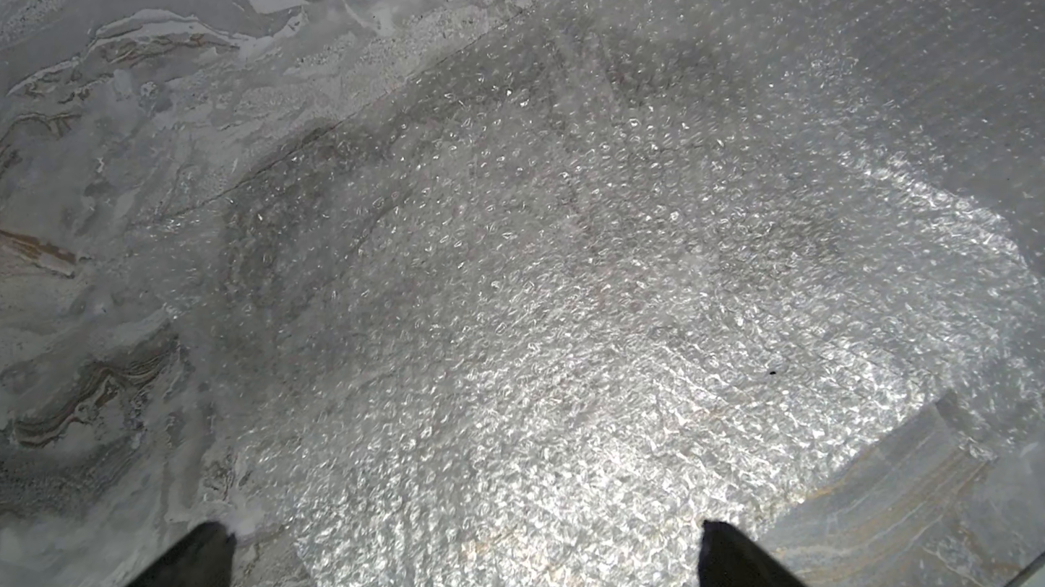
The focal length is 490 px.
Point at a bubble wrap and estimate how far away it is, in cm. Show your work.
Location: (617, 276)
Endpoints: (290, 523), (898, 119)
Apparent size = sqrt((898 - 290)^2 + (523 - 119)^2) = 730 px
True size ≈ 41.7 cm
Distance from the camera = focal length * true size / apparent size = 490 * 41.7 / 730 = 28.0 cm
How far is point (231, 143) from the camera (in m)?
0.279
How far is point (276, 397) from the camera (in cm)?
25.7
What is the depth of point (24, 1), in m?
0.287
